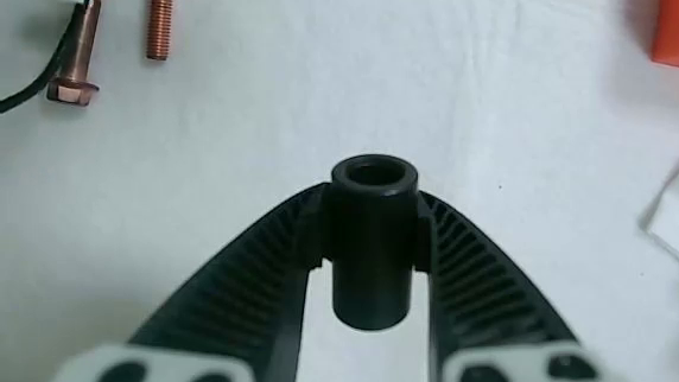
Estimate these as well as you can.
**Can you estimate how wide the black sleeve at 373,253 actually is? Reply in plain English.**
0.021 m, roughly.

